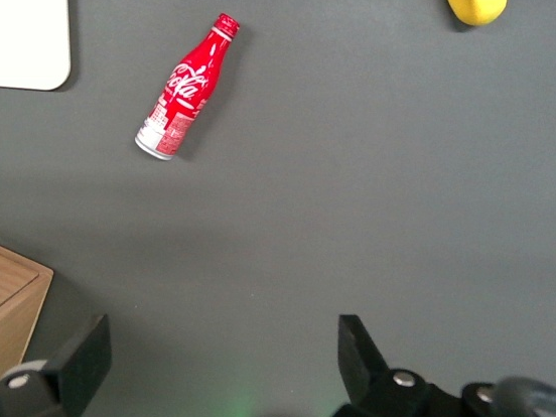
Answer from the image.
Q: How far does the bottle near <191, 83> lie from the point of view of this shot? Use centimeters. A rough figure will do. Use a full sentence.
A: From the viewpoint of this photo, the bottle near <191, 83> is 45 centimeters away.
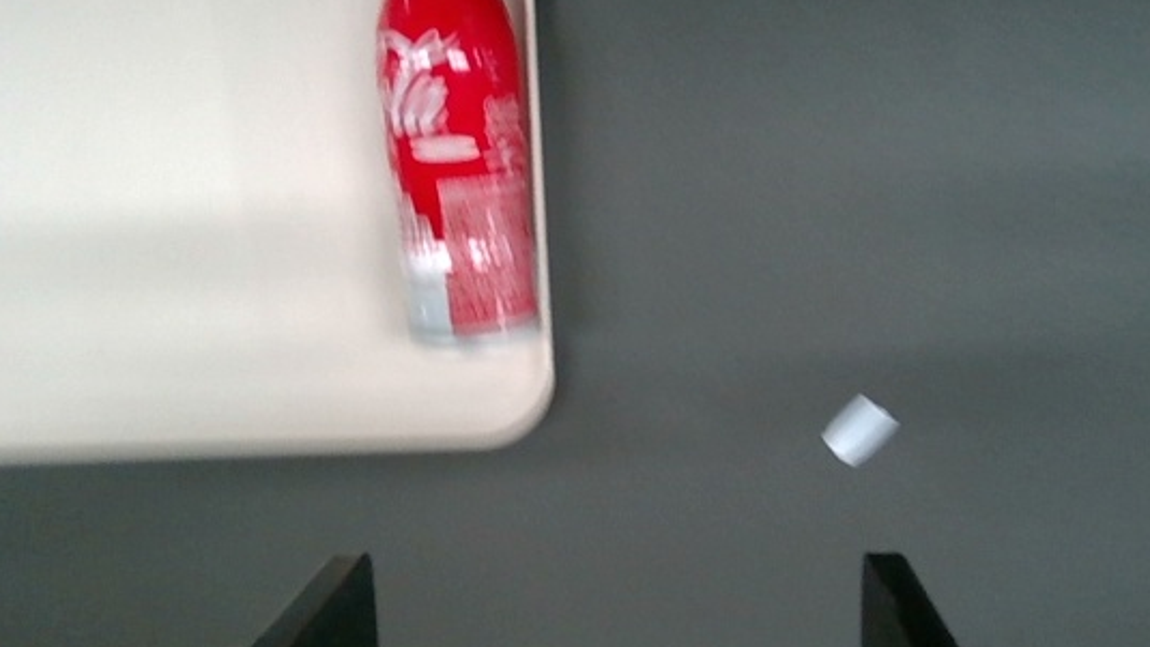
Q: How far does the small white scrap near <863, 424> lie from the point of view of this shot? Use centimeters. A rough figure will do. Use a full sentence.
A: From the viewpoint of this photo, the small white scrap near <863, 424> is 38 centimeters away.
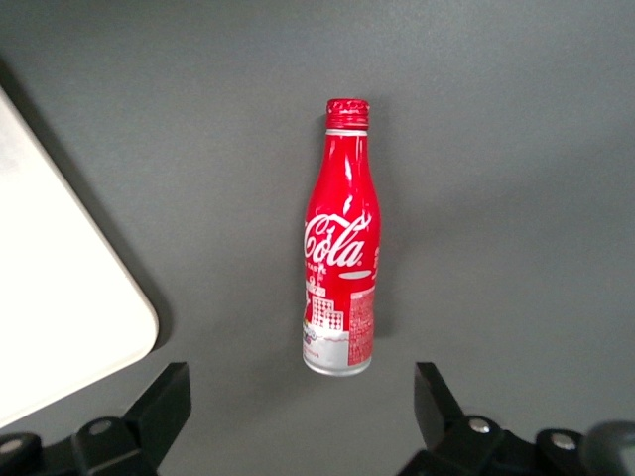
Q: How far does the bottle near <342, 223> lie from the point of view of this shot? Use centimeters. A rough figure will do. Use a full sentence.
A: From the viewpoint of this photo, the bottle near <342, 223> is 24 centimeters away.
